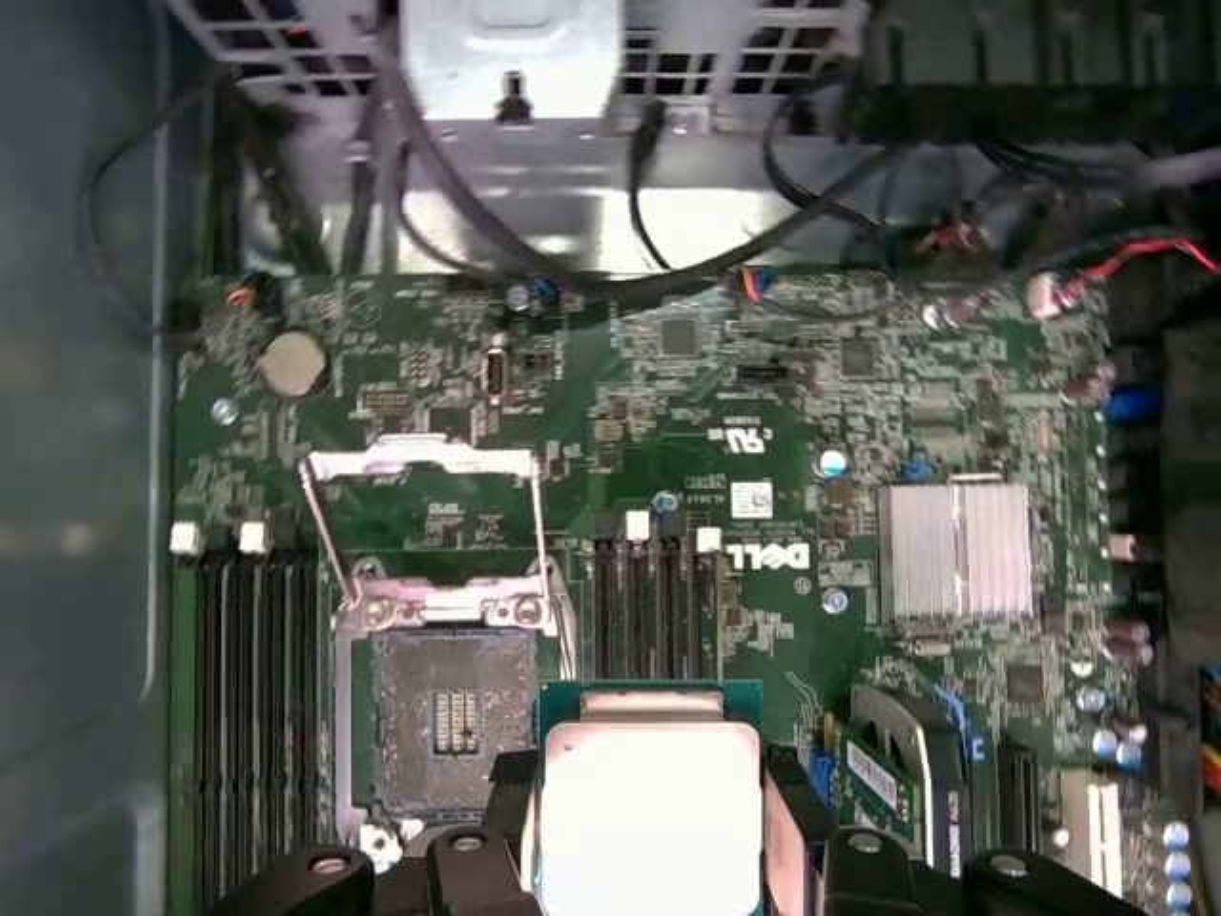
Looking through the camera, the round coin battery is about 238 mm away.
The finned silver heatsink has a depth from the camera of 233 mm.
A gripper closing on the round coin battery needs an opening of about 22 mm.
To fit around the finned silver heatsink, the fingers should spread 46 mm.
